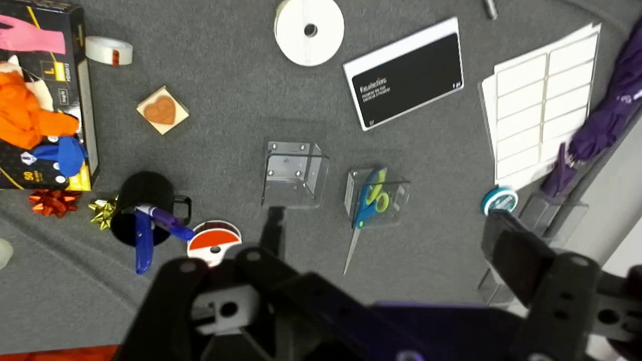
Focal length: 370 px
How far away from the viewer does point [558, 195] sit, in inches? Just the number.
35.6
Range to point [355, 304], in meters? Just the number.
0.087
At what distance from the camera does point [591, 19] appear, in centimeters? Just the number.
66.1
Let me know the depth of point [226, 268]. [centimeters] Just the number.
11.6
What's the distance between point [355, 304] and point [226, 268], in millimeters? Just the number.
47
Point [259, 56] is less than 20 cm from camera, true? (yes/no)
no
